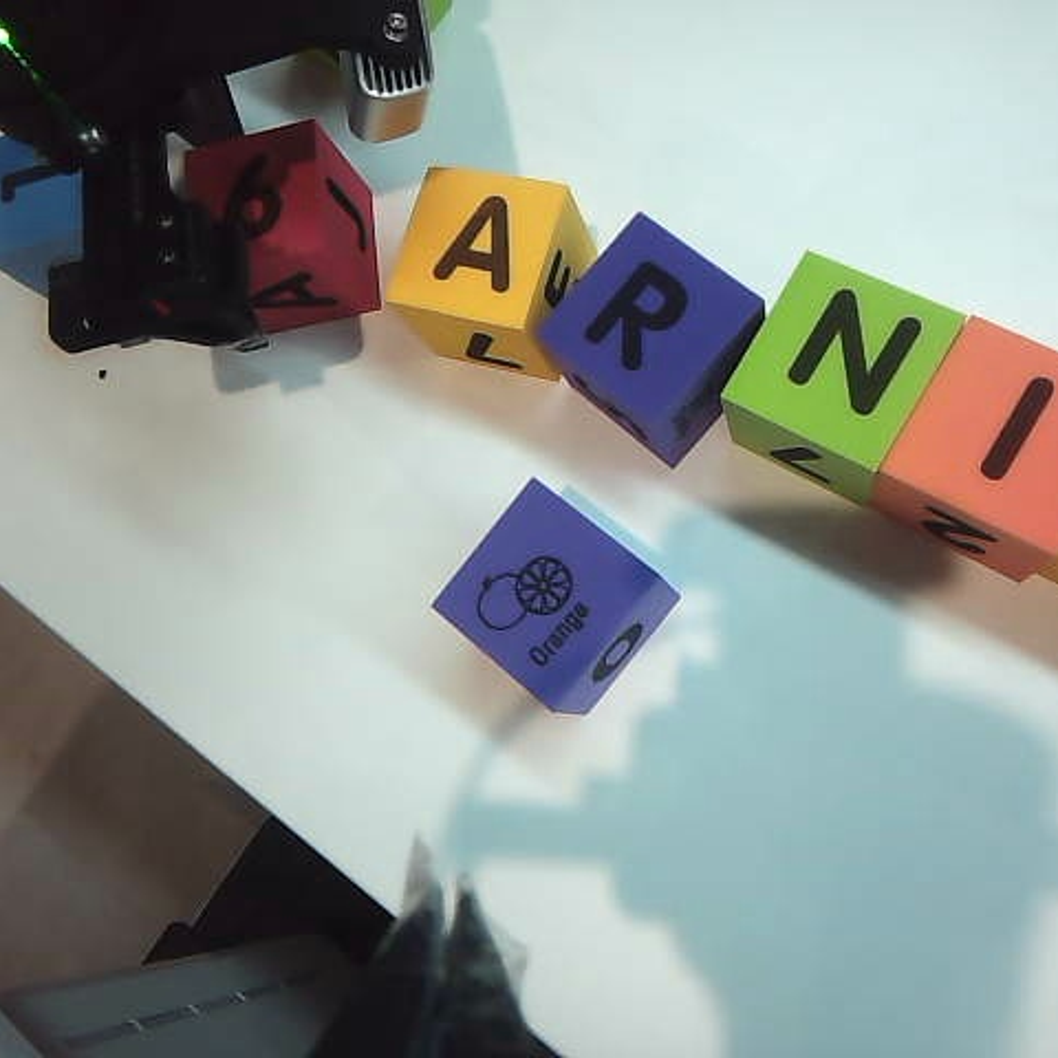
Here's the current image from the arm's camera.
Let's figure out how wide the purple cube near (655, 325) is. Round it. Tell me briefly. 6 cm
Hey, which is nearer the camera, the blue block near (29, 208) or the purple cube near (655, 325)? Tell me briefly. The purple cube is closer to the camera.
